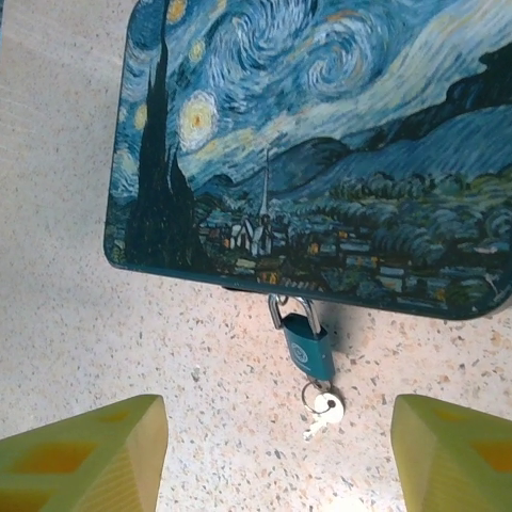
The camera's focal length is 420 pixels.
Question: How long is a straight line from the fingertips to the padlock near (308, 347)?
Answer: 8.5 cm

